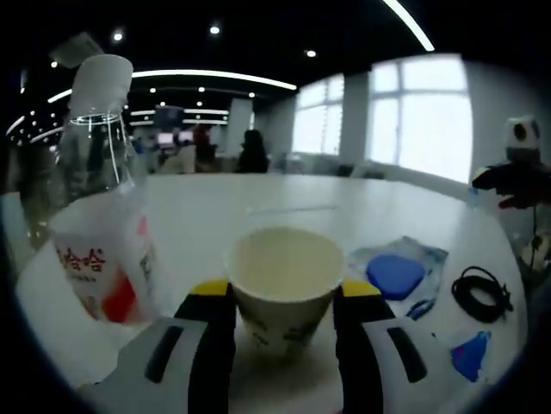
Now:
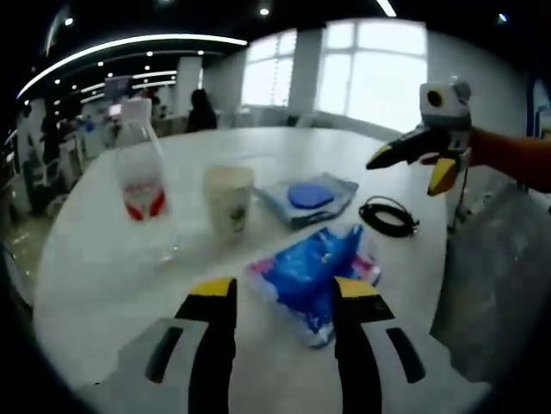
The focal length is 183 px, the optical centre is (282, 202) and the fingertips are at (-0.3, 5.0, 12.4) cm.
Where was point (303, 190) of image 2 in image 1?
[389, 266]
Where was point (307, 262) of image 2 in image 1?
out of view
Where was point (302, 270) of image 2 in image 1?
out of view
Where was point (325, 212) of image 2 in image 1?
[423, 302]
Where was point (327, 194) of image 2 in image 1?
[417, 271]
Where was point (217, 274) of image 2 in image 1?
out of view
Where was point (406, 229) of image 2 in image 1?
[498, 311]
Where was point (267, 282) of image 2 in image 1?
out of view
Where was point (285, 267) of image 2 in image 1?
out of view
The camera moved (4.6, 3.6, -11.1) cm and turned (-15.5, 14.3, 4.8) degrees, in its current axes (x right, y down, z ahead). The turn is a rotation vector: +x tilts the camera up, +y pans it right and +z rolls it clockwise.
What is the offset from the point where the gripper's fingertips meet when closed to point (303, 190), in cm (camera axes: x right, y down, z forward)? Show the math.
Match in image 1: (389, 266)
Lens distortion: too large to triangulate
Depth ≈ 35.4 cm
Right of the camera = (x - centre x) × depth / focal length = (303 - 282) × 35.4 / 183 = 4.1 cm
Down from the camera = (y - centre y) × depth / focal length = (190 - 202) × 35.4 / 183 = -2.3 cm
From the fingertips = (right, down, depth) - fingertips = (4.1, -2.3, 35.4) - (-0.3, 5.0, 12.4) = (4.4, -7.3, 23.0) cm
If I closed now, would that point be between the fingertips? no
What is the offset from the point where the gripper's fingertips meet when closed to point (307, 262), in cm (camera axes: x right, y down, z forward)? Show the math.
Match in image 1: out of view, so can't triangulate
Depth ≈ 17.7 cm
Right of the camera ≈ 2.5 cm
Down from the camera ≈ 6.1 cm
From the fingertips = (right, down, depth) - fingertips = (2.5, 6.1, 17.7) - (-0.3, 5.0, 12.4) = (2.8, 1.1, 5.3) cm
If I closed now, would that point be between the fingertips? no
